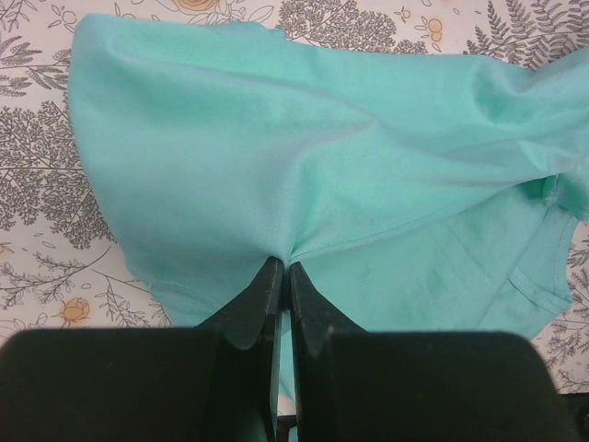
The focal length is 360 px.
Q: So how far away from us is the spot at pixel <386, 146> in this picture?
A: Around 23.5 centimeters.
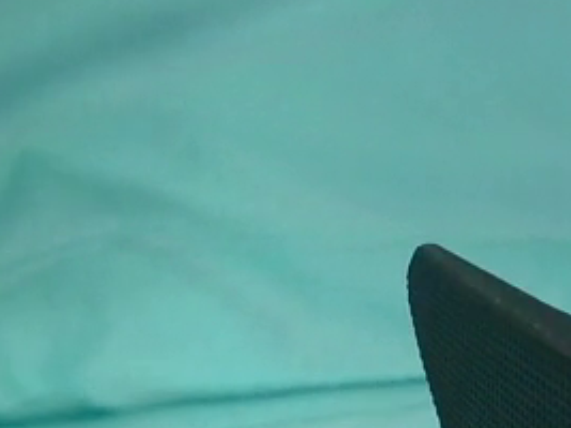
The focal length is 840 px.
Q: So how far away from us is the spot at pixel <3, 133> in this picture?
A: Around 24.0 centimeters.
